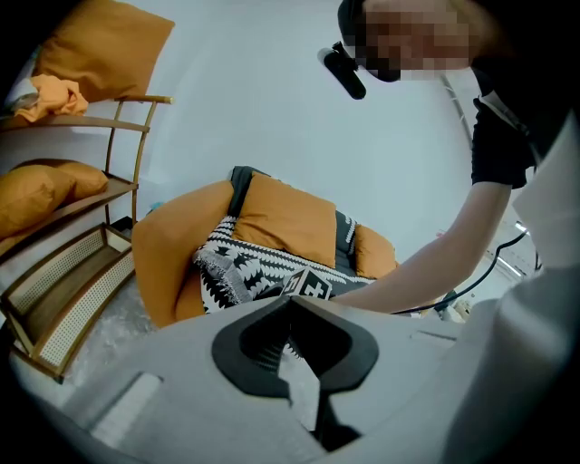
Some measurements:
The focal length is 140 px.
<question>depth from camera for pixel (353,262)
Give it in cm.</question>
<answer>75.7</answer>
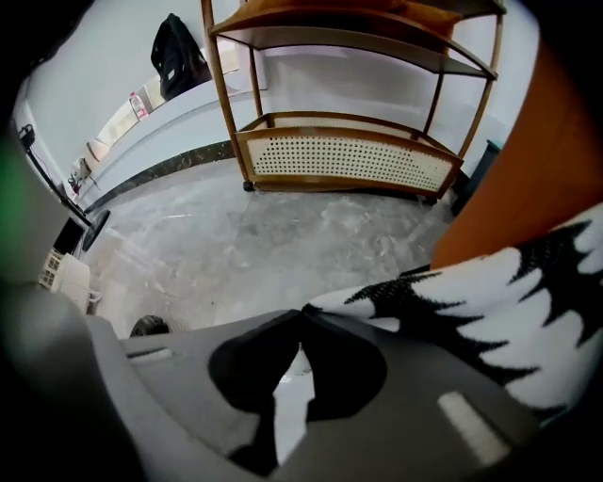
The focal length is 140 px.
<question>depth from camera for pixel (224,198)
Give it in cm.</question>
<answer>42.5</answer>
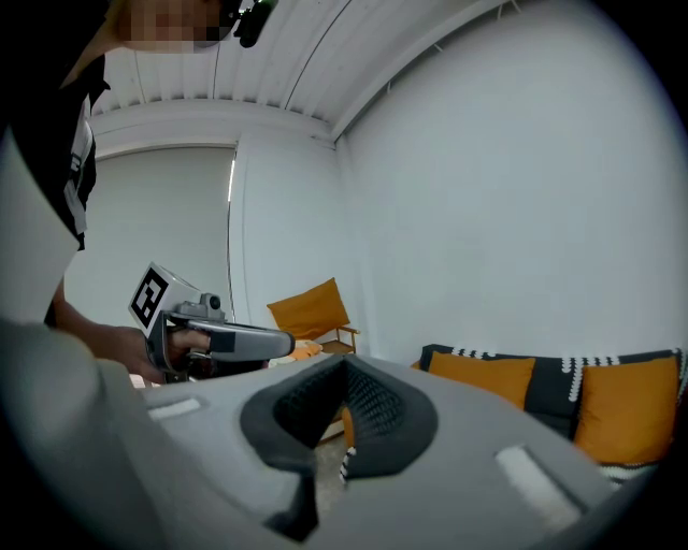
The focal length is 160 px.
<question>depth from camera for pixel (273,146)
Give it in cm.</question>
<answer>132.0</answer>
